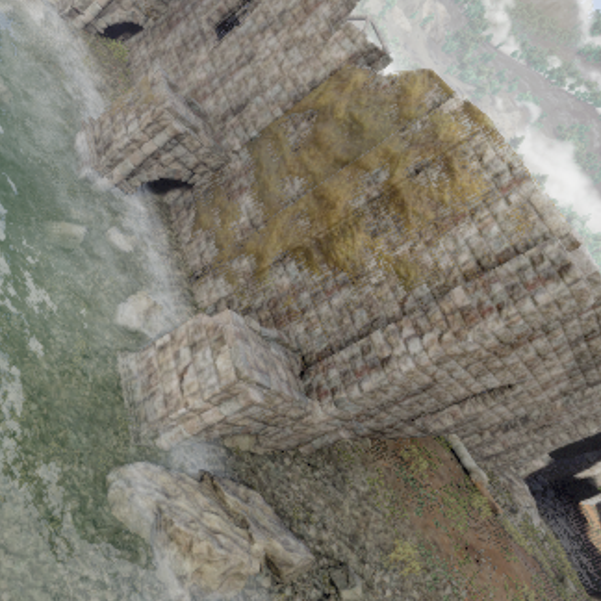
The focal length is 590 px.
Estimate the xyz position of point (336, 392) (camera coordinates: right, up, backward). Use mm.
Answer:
(797, -2273, -15173)

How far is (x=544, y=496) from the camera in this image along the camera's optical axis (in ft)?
112

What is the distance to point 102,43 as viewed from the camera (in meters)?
24.5

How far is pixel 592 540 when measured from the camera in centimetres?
3749

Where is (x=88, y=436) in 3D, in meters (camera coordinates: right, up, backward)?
(-4.56, -2.90, -12.18)

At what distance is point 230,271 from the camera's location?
59.1ft

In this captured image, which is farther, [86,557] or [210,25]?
[210,25]

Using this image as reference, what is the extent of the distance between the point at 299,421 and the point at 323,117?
9.29 m

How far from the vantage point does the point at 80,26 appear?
23.8 metres

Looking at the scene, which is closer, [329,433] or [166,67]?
[329,433]

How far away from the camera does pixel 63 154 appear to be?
715 inches

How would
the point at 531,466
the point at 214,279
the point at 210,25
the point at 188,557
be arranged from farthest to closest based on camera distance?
1. the point at 531,466
2. the point at 210,25
3. the point at 214,279
4. the point at 188,557

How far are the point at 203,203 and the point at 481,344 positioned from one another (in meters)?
10.1

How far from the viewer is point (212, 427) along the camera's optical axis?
14.2 metres

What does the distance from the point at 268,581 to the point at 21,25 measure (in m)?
20.5

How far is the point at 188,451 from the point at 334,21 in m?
14.9

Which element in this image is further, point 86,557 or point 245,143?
point 245,143

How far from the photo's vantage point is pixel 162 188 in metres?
21.0

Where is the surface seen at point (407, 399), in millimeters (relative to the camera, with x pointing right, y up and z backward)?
(2799, -2711, -17062)

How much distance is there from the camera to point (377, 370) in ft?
48.9

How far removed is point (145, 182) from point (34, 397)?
9.69 meters

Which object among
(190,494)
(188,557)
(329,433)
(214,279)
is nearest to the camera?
(188,557)

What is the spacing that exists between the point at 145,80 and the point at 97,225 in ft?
16.6
